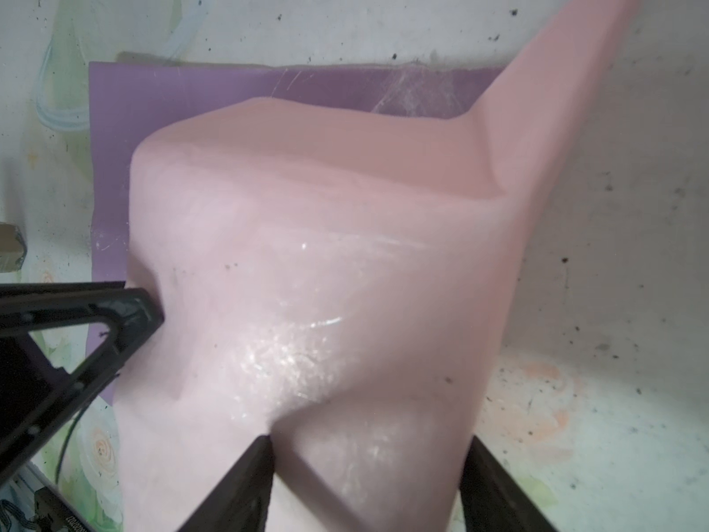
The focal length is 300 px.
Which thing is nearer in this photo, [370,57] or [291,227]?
[291,227]

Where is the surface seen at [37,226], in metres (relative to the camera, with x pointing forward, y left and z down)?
(0.346, 0.348, -0.040)

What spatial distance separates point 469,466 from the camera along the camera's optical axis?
0.258 feet

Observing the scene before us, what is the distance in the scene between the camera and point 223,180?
3.37 inches

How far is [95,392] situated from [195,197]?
75mm

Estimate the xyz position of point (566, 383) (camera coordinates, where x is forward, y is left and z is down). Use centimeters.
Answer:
(11.8, -8.8, 4.6)

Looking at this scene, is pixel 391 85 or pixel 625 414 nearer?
pixel 625 414

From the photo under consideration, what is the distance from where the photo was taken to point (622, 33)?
107 millimetres

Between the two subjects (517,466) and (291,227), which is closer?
(291,227)

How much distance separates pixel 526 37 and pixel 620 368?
0.421ft

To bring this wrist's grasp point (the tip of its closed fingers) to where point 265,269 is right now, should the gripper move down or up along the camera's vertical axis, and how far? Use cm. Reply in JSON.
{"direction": "up", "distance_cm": 5.4}

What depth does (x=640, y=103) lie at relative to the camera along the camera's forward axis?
10.6 cm

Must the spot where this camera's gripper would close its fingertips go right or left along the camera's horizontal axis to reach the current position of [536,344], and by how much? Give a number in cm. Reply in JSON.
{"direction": "right", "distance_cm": 7.5}

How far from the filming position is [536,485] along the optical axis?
0.123 meters

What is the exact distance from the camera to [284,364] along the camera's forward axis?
0.084 metres

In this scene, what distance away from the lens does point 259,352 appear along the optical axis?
8.7 cm

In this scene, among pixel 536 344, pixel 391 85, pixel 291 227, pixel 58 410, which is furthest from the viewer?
pixel 391 85

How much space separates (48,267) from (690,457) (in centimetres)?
52.0

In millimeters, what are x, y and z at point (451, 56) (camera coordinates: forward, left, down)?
(135, -43, -86)

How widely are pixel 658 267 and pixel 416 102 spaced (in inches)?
4.55

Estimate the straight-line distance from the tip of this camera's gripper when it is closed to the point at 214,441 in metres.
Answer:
0.052

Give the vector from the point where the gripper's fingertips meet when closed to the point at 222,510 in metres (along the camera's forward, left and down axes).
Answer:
(-0.029, 0.031, -0.007)

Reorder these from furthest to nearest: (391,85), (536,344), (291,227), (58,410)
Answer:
(391,85) → (536,344) → (58,410) → (291,227)

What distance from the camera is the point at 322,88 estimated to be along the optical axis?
0.166 metres

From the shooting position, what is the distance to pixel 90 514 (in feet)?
1.090

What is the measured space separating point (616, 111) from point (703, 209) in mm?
43
